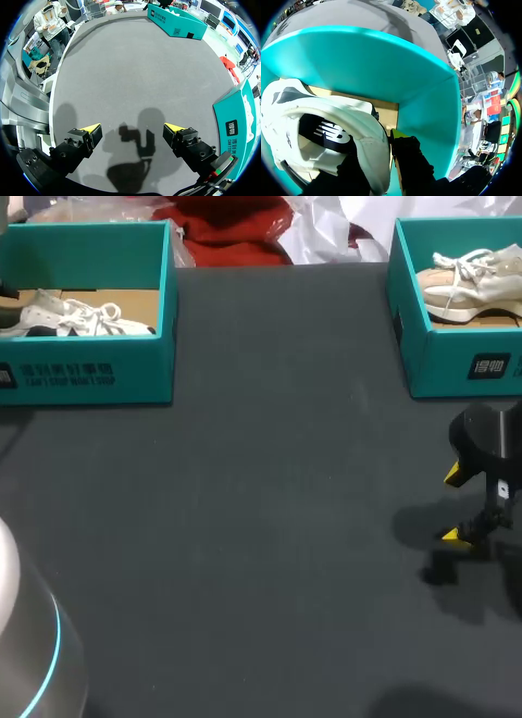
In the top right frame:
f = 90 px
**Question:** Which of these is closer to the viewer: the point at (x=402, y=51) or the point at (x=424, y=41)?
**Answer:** The point at (x=402, y=51)

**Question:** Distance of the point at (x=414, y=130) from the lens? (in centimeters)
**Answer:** About 12 centimeters

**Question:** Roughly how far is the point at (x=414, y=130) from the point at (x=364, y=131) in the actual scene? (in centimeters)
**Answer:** About 8 centimeters

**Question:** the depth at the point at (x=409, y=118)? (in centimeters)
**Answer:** About 14 centimeters

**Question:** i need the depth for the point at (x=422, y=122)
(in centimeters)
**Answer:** About 11 centimeters

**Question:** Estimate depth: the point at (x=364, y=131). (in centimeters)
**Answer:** About 7 centimeters

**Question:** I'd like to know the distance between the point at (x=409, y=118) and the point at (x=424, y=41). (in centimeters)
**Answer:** About 34 centimeters

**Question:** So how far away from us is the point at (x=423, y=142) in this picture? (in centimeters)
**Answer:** About 10 centimeters

